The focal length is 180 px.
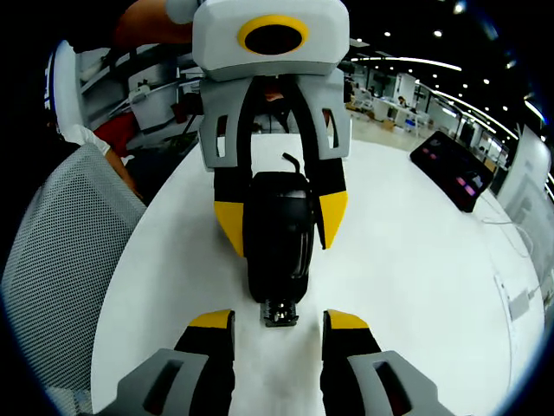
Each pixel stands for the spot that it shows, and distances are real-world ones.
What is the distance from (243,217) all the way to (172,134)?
1096 mm

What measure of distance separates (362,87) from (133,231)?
18.486ft

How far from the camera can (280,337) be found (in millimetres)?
126

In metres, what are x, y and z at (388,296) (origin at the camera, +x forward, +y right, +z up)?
(0.146, 0.107, -0.075)

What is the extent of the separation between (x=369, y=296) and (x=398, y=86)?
5521mm

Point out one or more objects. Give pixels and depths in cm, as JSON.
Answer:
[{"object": "hook", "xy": [295, 161], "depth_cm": 33.3}, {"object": "tape measure", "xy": [279, 235], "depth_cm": 10.9}]

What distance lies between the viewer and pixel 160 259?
6.83 inches

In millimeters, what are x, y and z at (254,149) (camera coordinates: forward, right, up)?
(383, -54, 156)

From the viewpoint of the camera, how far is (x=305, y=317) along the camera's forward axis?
0.455 feet

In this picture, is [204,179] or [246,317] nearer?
[246,317]

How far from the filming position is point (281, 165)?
32.7 centimetres

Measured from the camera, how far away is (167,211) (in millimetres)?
231

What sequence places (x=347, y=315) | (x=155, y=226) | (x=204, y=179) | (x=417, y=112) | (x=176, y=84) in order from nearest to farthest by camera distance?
(x=347, y=315) → (x=155, y=226) → (x=204, y=179) → (x=176, y=84) → (x=417, y=112)

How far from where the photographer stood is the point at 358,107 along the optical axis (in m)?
3.508

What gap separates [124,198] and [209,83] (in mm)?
234

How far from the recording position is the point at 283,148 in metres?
0.385

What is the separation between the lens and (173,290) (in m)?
0.150

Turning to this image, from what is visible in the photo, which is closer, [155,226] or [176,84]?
[155,226]
